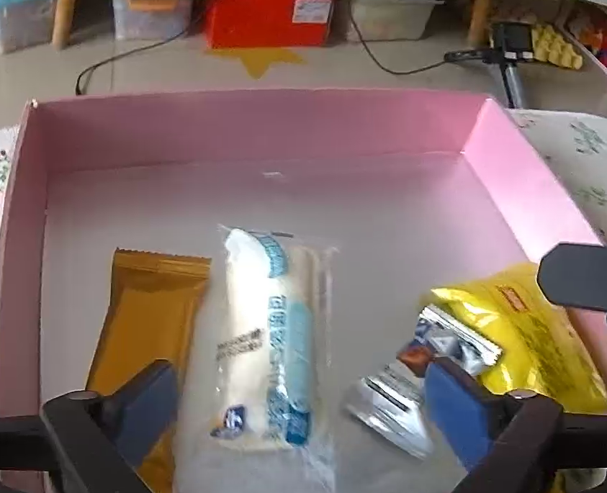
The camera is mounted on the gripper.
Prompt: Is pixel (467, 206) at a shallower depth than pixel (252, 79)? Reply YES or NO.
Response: YES.

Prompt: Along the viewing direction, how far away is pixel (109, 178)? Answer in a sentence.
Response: I'd estimate 25.8cm.

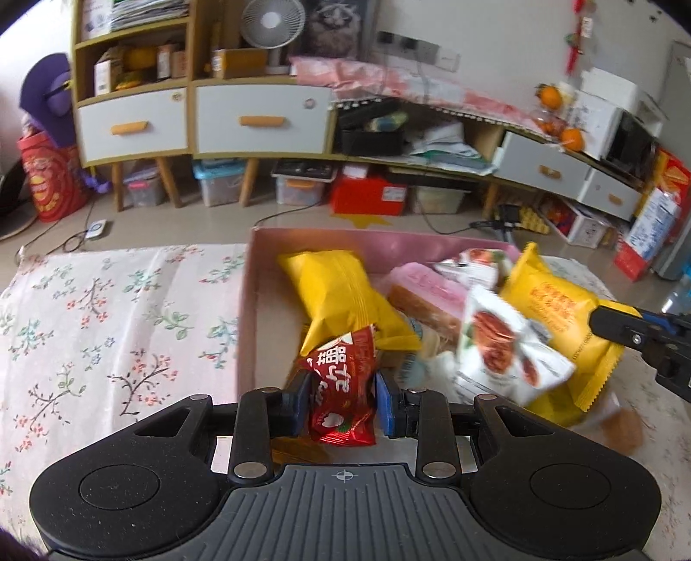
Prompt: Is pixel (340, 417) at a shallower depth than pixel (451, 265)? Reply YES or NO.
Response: YES.

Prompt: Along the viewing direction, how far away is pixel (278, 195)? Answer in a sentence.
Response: I'd estimate 97.7cm.

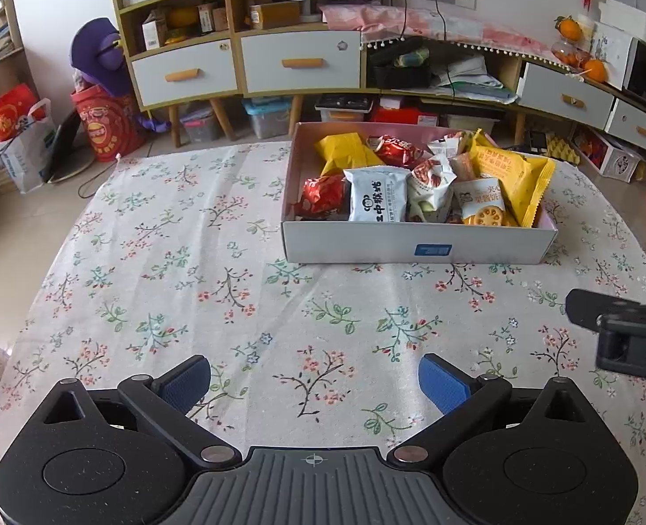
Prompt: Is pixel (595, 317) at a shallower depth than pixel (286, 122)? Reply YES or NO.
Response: YES.

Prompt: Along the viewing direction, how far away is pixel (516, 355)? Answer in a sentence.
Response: I'd estimate 22.0cm.

